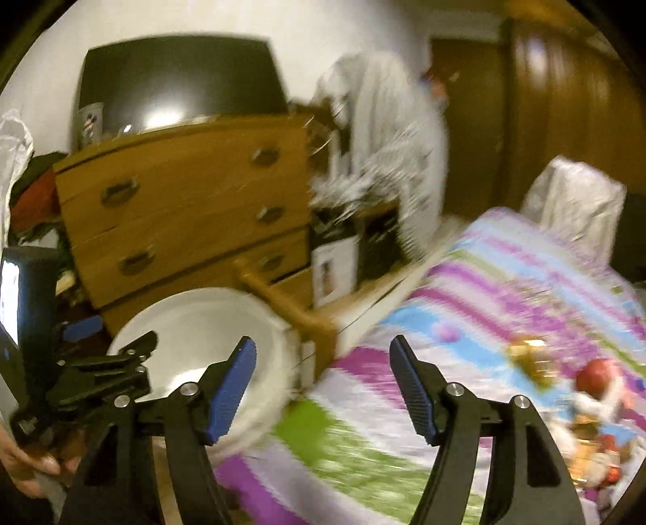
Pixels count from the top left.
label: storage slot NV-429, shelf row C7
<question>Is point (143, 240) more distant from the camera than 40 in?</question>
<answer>No.</answer>
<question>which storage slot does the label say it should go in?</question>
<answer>it should go in storage slot NV-429.</answer>
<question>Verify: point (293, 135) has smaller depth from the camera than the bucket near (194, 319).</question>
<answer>No.</answer>
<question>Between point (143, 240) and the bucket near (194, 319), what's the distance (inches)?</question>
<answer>12.8</answer>
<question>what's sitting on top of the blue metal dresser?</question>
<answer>the dresser is brown wood; a dark screen's on it</answer>
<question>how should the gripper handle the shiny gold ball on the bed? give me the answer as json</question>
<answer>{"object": "shiny gold ball", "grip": "gentle, from both sides", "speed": "slow", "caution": "it may roll or be fragile, so don't squeeze hard"}</answer>
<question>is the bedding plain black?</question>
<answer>no, it's a colorful pattern with purple, green, blue and white.</answer>
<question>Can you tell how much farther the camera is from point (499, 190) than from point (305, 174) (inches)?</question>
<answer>41.9</answer>
